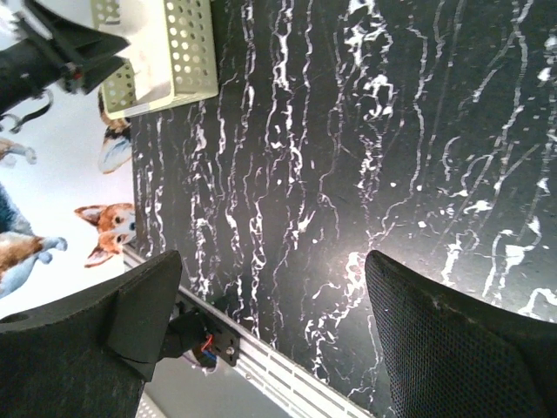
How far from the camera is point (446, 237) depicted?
323mm

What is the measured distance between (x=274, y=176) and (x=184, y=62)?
7.46 inches

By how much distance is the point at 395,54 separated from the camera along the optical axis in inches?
12.75

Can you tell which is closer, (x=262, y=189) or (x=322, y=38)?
(x=322, y=38)

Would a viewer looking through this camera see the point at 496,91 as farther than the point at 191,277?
No

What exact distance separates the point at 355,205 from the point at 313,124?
10.7 centimetres

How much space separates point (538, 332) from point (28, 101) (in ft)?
2.527

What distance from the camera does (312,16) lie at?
0.376 meters

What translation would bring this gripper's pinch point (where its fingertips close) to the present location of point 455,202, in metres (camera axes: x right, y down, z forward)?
(0.165, -0.029, 0.163)

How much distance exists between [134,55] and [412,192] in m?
0.451

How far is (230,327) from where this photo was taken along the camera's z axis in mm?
581

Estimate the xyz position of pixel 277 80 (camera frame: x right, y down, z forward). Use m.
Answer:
(-0.002, -0.164, 0.423)

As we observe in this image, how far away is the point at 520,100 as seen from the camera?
0.267m

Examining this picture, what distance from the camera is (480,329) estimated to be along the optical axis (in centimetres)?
6.6

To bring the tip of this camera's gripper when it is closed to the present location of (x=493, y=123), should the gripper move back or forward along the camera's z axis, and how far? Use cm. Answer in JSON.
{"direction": "forward", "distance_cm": 13.3}

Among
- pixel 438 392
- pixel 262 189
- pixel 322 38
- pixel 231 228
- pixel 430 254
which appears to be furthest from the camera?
pixel 231 228

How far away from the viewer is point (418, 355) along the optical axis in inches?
3.72

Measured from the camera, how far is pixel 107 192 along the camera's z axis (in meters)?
0.758

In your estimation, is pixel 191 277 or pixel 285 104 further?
pixel 191 277

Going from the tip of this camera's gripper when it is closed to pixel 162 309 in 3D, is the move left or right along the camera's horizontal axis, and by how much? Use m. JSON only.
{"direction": "left", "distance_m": 0.040}

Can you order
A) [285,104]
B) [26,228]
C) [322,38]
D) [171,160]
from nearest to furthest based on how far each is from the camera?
[322,38], [285,104], [171,160], [26,228]

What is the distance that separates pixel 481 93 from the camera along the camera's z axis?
0.283 m

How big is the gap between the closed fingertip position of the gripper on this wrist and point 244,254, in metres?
0.382

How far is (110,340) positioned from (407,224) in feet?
1.031

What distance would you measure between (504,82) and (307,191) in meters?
0.225

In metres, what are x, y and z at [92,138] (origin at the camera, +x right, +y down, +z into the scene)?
(-0.388, -0.155, 0.704)

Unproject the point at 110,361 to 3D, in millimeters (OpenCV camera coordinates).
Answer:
(-43, 38, 87)
